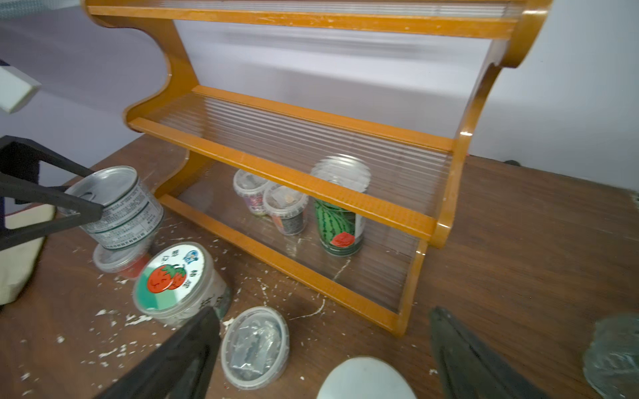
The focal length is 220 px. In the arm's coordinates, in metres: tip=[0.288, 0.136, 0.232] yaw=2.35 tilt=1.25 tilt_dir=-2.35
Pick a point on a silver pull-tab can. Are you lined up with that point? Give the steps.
Silver pull-tab can: pixel (117, 207)
Where the gripper would land if it went straight down: (331, 376)
Offset right in the image: about -0.219 m
Offset up in the image: about 0.123 m
Image right, in the arm's axes = (cos(yaw), sin(yaw)) = (cos(2.35), sin(2.35)) = (-0.703, 0.711)
Image up, in the arm's axes = (-sin(yaw), cos(yaw)) = (-0.711, -0.703)
Move = offset right * image right + offset up * image up = -0.219 * (-0.703, 0.711) + 0.123 * (-0.711, -0.703) = (0.067, -0.242) m
New position = tip + move = (0.288, 0.136) + (0.067, -0.242) = (0.355, -0.106) m
Distance to move = sqrt(0.067^2 + (-0.242)^2) = 0.251 m
Lined up (within 0.02 m)? 0.251 >= 0.02, so no
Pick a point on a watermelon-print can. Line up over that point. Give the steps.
Watermelon-print can: pixel (341, 221)
Where the gripper would land if it went straight down: (331, 376)
Offset right in the image: about 0.017 m
Offset up in the image: about 0.145 m
Image right, in the arm's axes = (cos(yaw), sin(yaw)) = (cos(2.35), sin(2.35)) = (-0.703, 0.711)
Image up, in the arm's axes = (-sin(yaw), cos(yaw)) = (-0.711, -0.703)
Move = offset right * image right + offset up * image up = 0.017 * (-0.703, 0.711) + 0.145 * (-0.711, -0.703) = (-0.115, -0.090) m
New position = tip + move = (0.288, 0.136) + (-0.115, -0.090) = (0.173, 0.046) m
Distance to move = sqrt((-0.115)^2 + (-0.090)^2) = 0.146 m
Already lined up (within 0.02 m)? 0.146 >= 0.02, so no
